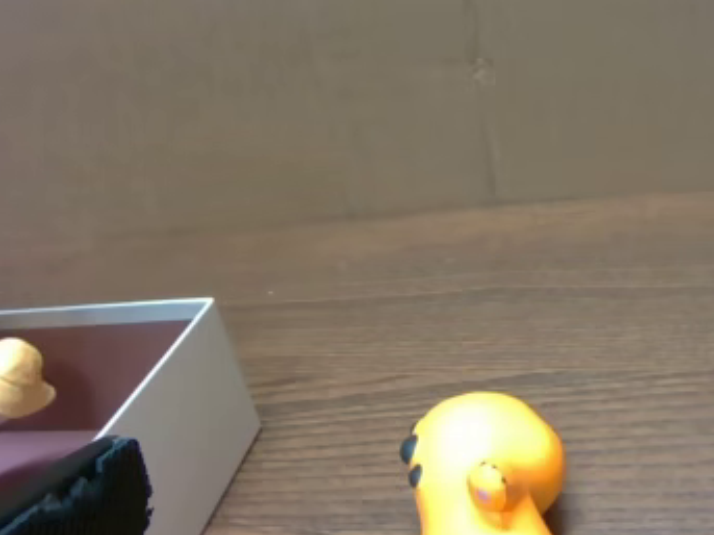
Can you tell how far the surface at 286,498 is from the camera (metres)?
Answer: Estimated at 0.366 m.
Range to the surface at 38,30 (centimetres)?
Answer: Somewhere near 67.4 cm.
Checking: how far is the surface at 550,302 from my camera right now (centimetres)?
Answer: 46.3 cm from the camera.
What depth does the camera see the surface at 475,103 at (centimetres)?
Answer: I'd say 58.3 cm.
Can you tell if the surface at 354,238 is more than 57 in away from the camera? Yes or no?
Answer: No
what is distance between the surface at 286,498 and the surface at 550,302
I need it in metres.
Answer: It comes to 0.219 m.
